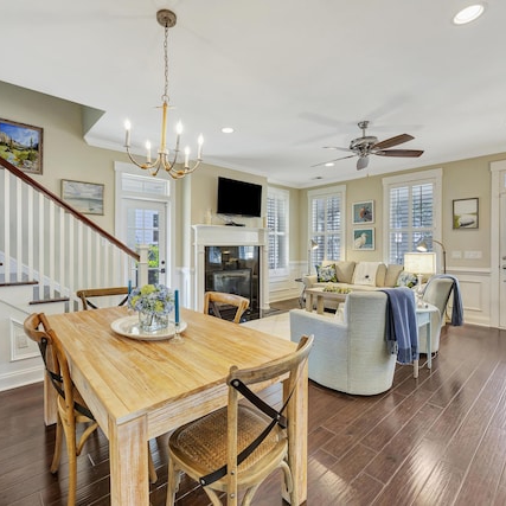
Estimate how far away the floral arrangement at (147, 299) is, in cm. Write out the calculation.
Edges: (127, 301), (173, 301)
True size ≈ 25.2 cm
Size in pixels = 173 - 127 = 46 px
Focal length ≈ 300 px
Distance from the camera = focal length * true size / size in pixels = 300 * 25.2 / 46 = 164.3 cm
